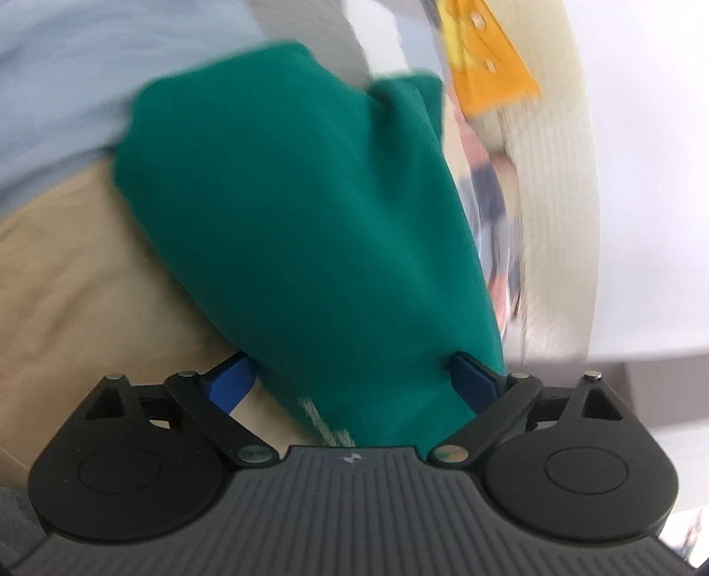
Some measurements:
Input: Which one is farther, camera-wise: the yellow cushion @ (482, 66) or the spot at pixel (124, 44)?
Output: The yellow cushion @ (482, 66) is the farther one.
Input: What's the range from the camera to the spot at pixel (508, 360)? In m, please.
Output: The depth is 1.499 metres.
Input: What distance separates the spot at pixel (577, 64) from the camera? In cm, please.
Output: About 80.8 centimetres from the camera.
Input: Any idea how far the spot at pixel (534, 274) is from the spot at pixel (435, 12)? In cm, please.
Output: About 105.4 centimetres.
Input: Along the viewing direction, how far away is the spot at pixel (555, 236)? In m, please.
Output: About 1.150 metres.
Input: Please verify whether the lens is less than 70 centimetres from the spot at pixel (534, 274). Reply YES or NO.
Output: NO
